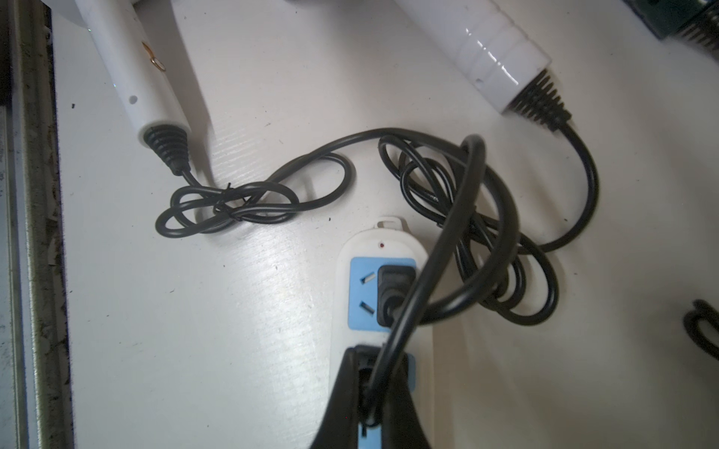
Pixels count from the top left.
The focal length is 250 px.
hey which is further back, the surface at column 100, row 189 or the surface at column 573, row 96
The surface at column 100, row 189.

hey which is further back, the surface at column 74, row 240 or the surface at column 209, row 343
The surface at column 74, row 240.

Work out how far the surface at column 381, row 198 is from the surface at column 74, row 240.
23.5cm.

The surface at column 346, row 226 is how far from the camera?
16.0cm.

